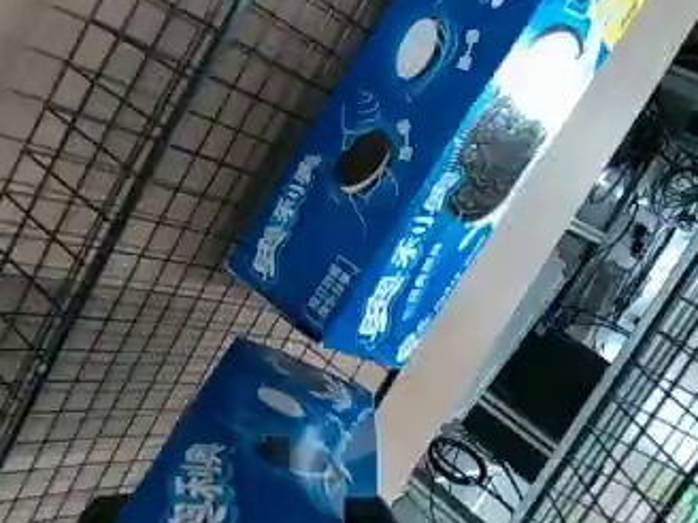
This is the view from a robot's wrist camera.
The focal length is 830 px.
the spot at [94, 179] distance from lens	24.5 centimeters
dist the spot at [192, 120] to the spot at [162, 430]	14.3 centimeters
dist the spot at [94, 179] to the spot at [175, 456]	12.6 centimeters
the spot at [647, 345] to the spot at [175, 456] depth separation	98.6 centimeters
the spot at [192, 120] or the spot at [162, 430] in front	the spot at [192, 120]
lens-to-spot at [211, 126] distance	26.9 centimeters
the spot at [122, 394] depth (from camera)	30.8 centimeters
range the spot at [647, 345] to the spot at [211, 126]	98.1 centimeters
